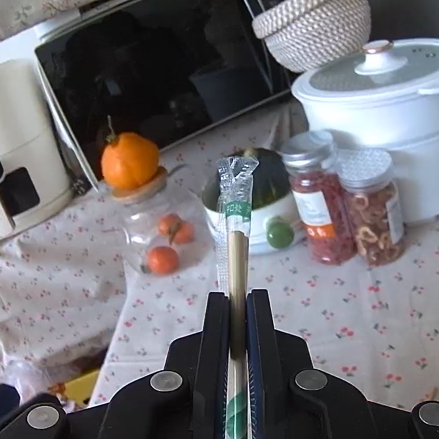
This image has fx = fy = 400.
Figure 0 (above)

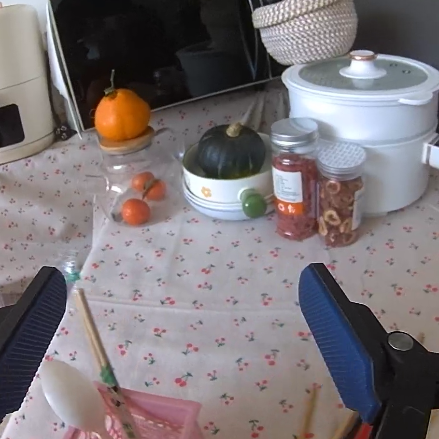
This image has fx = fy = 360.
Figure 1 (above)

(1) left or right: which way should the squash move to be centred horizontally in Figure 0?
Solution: Right.
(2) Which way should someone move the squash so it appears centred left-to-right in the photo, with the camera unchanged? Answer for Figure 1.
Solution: Right.
